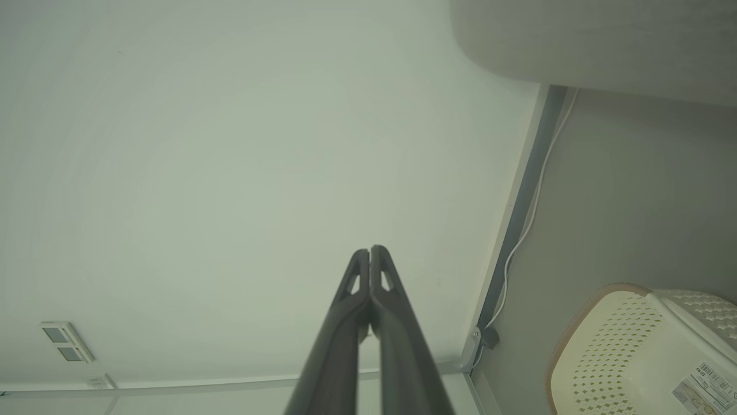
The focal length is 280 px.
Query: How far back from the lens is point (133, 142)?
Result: Looking through the camera, point (133, 142) is about 22.2 in away.
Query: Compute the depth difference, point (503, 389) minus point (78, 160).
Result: Along the viewing axis, point (503, 389) lies beyond point (78, 160) by 13.4 in.
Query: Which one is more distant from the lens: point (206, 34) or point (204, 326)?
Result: Between point (206, 34) and point (204, 326), the more distant from the lens is point (204, 326).
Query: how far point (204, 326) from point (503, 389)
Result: The Euclidean distance from point (204, 326) to point (503, 389) measures 37.8 in.
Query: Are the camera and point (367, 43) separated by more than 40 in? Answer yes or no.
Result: No.
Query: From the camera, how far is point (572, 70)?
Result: Point (572, 70) appears at a camera distance of 8.9 in.
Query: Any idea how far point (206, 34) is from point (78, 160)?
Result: The actual distance between point (206, 34) and point (78, 160) is close to 14.9 in.
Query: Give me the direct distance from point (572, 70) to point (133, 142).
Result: In the real scene, point (572, 70) and point (133, 142) are separated by 28.7 in, point to point.
